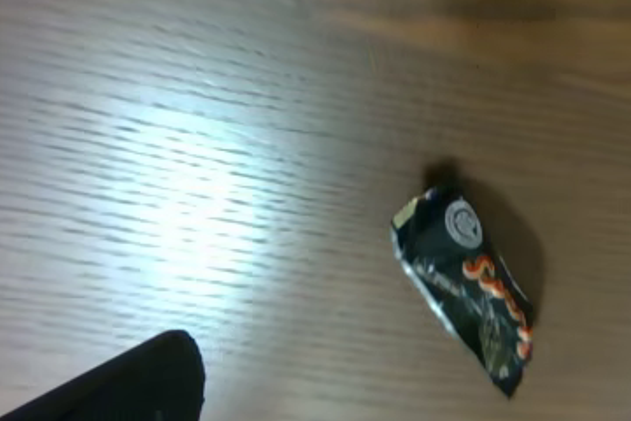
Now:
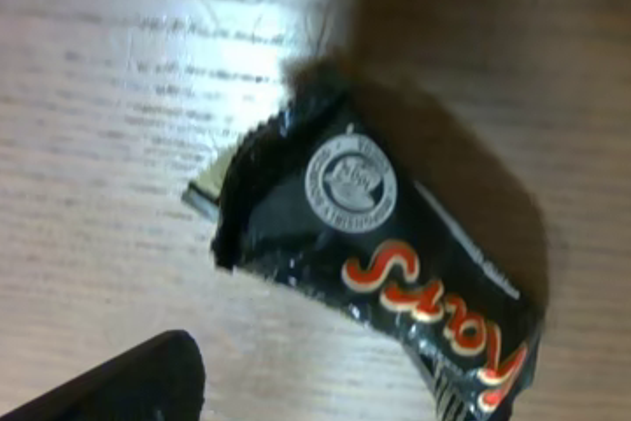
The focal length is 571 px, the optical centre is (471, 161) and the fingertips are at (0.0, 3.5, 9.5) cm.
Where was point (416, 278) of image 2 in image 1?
[493, 273]
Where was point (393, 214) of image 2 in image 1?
[482, 241]
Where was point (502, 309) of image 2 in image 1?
[522, 304]
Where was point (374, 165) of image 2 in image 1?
[472, 216]
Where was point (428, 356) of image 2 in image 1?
[490, 320]
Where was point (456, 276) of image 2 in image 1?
[504, 280]
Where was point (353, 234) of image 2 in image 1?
[468, 249]
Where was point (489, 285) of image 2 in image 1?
[515, 290]
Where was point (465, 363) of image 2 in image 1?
[513, 323]
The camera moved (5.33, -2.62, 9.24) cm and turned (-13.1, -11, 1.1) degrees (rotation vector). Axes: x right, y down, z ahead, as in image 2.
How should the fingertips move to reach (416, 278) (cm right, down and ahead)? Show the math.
In image 1: (493, 273)
Lens distortion: small
Without the rotation = (493, 273) rotated by (13.1, 11, -1.1) degrees = (605, 140)
Disparity in x = 605 - 416 = 189 px
Pixels from centre = 605 - 471 = 134 px
Depth = (focal length * move right - pixels from centre * move ahead) / disparity = (571 * 5.33 - 134 * 9.24) / 189 = (3043.43 - 1238.16) / 189 = 1805.27 / 189 = 9.6 cm
Right of the camera = (x - centre x) * depth / focal length = (416 - 471) * 9.6 / 571 = -0.9 cm
Down from the camera = (y - centre y) * depth / focal length = (278 - 161) * 9.6 / 571 = 2.0 cm
Offset = (right, down, depth) - fingertips = (-0.9, 2.0, 9.6) - (0.0, 3.5, 9.5) = (-0.9, -1.5, 0.1) cm
Is that point where the fingertips would close? maybe
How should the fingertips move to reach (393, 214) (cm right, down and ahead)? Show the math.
In image 1: (482, 241)
Lens distortion: small
Without the rotation = (482, 241) rotated by (13.1, 11, -1.1) degrees = (594, 108)
Disparity in x = 594 - 393 = 201 px
Pixels from centre = 594 - 471 = 123 px
Depth = (focal length * move right - pixels from centre * move ahead) / disparity = (571 * 5.33 - 123 * 9.24) / 201 = (3043.43 - 1136.52) / 201 = 1906.91 / 201 = 9.5 cm
Right of the camera = (x - centre x) * depth / focal length = (393 - 471) * 9.5 / 571 = -1.3 cm
Down from the camera = (y - centre y) * depth / focal length = (214 - 161) * 9.5 / 571 = 0.9 cm
Offset = (right, down, depth) - fingertips = (-1.3, 0.9, 9.5) - (0.0, 3.5, 9.5) = (-1.3, -2.6, 0.0) cm
Is that point where the fingertips would close? no
